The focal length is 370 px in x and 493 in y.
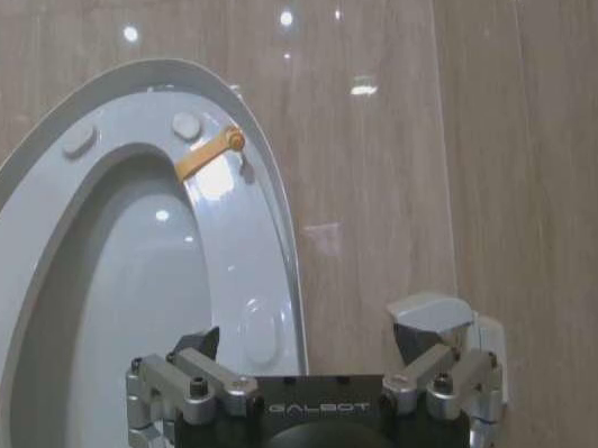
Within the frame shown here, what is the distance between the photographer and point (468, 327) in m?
0.554

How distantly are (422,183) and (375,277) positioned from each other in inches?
6.42

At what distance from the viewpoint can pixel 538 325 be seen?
45.1 centimetres

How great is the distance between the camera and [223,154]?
1.347ft

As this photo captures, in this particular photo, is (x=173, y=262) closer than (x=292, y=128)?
Yes

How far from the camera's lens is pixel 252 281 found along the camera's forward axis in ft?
1.171

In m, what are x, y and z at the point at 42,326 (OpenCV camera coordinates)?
(-0.275, 0.082, 0.385)

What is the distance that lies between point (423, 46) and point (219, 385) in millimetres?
722

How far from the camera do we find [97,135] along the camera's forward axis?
1.428 ft

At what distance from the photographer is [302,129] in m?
0.715

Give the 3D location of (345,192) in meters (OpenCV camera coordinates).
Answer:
(0.090, -0.046, 0.701)

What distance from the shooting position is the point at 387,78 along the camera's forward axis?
2.374 feet

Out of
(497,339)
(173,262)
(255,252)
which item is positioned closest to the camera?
(255,252)

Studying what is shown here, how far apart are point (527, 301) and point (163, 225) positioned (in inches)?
18.35

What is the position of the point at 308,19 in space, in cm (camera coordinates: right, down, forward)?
(1.9, -31.0, 73.5)

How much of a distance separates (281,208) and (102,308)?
0.226m

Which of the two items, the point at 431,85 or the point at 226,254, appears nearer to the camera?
the point at 226,254

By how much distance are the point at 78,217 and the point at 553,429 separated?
1.932 ft

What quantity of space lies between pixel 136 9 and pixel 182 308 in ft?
1.801

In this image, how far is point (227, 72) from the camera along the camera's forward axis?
72.4 centimetres

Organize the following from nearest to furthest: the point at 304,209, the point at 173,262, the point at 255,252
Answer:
the point at 255,252
the point at 173,262
the point at 304,209

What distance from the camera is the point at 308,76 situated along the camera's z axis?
0.725 m

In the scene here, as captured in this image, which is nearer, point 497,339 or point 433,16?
point 497,339
